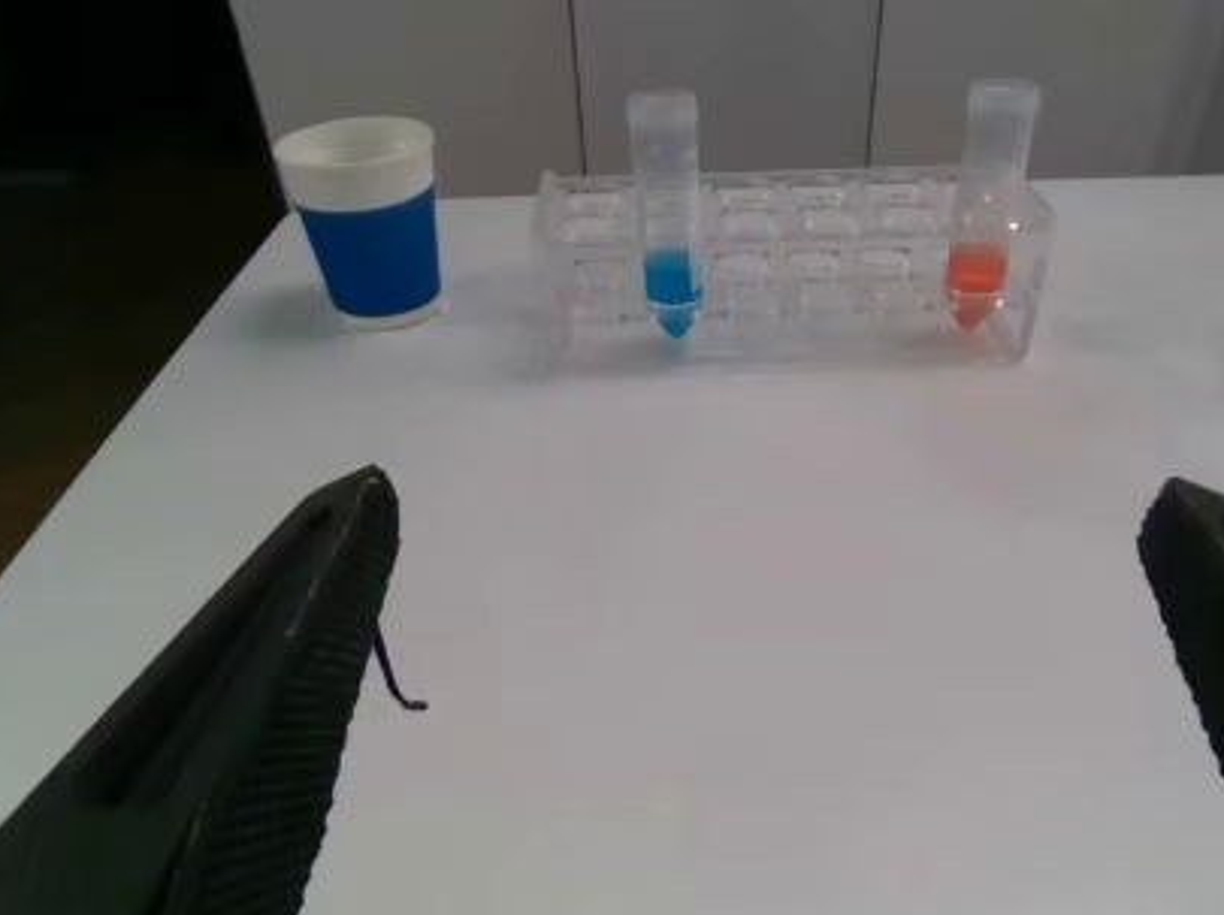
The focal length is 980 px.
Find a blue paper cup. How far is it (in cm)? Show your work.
Position in the image: (370, 270)
Edge pixels: (352, 118), (364, 326)
Apparent size = sqrt((364 - 352)^2 + (326 - 118)^2) = 208 px
Actual size ≈ 10.9 cm
Distance from the camera = focal length * actual size / apparent size = 980 * 10.9 / 208 = 51.4 cm
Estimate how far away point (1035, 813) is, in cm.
28.5
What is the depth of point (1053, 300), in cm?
52.3
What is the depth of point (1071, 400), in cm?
45.0
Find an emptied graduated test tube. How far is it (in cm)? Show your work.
Position in the image: (657, 107)
Edge pixels: (662, 91), (670, 332)
Apparent size = sqrt((670 - 662)^2 + (332 - 91)^2) = 241 px
Actual size ≈ 10.7 cm
Distance from the camera = focal length * actual size / apparent size = 980 * 10.7 / 241 = 43.5 cm
